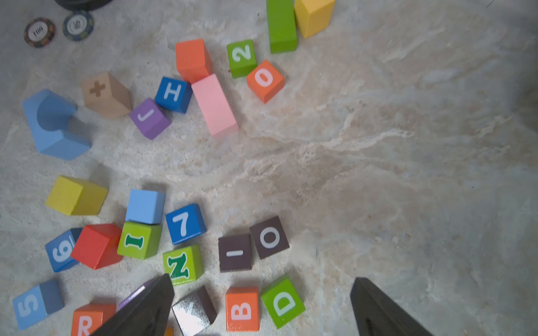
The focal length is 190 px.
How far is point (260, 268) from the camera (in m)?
0.189
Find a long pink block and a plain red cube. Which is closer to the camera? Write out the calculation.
Long pink block: pixel (208, 91), depth ~ 20.6 cm
Plain red cube: pixel (96, 246), depth ~ 17.4 cm
Comparison: 17.4 < 20.6
Closer: plain red cube
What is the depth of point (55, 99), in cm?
21.1
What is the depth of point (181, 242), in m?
0.185
